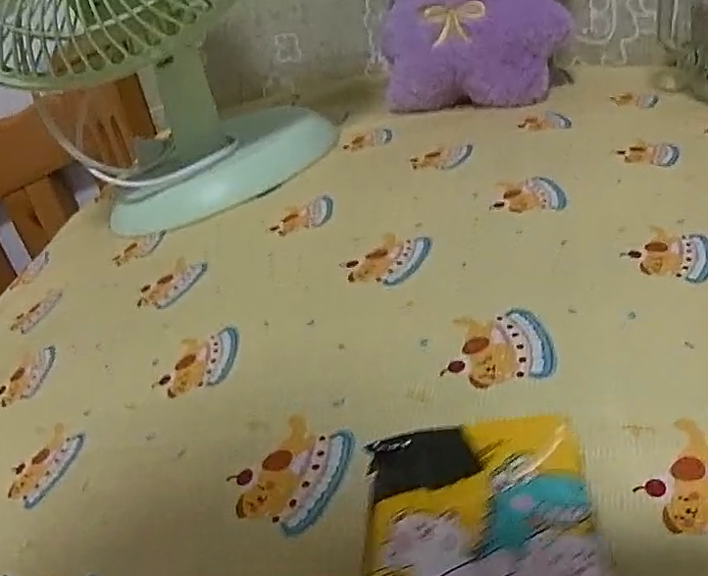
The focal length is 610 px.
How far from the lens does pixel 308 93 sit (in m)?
0.549

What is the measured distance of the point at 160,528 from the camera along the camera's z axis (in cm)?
16.9

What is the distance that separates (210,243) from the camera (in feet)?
1.095

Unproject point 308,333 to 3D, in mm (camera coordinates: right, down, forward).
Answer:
(-17, 16, 229)

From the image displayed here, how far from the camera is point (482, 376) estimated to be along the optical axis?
7.22 inches

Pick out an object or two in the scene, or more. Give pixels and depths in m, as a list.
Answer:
- table (524, 230): 0.255 m
- cartoon tissue pack (494, 573): 0.098 m

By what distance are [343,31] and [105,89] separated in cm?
23.9

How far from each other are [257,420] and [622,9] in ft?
1.527

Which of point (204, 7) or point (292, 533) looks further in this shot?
point (204, 7)

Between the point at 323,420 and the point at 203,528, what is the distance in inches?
1.97

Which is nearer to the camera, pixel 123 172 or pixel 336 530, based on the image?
pixel 336 530

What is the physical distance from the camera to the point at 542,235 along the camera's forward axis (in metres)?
0.248

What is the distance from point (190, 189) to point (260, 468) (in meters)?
0.251

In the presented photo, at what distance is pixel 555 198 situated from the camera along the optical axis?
275 mm

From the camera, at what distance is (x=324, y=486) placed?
6.47 inches

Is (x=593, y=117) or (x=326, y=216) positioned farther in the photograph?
(x=593, y=117)

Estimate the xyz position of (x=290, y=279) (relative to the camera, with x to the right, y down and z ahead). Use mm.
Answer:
(-28, -5, 271)

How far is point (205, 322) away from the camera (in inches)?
10.33
